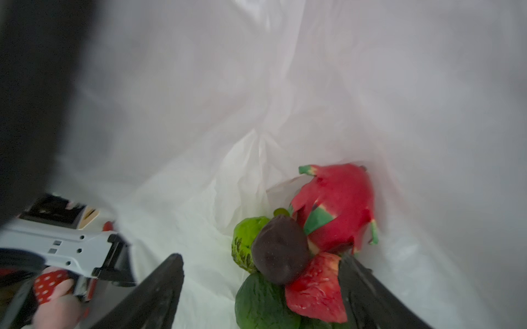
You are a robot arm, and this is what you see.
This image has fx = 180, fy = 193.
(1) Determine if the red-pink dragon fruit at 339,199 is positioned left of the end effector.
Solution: no
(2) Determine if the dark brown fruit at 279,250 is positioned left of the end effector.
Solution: no
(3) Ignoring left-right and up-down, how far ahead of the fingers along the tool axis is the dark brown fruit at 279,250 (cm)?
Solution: approximately 6.5cm
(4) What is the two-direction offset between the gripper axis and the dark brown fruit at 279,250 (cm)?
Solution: right by 1.9cm, then down by 7.2cm
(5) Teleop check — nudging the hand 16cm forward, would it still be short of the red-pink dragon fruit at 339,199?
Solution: no
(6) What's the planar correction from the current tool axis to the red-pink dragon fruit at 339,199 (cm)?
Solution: right by 8.8cm, then down by 4.1cm
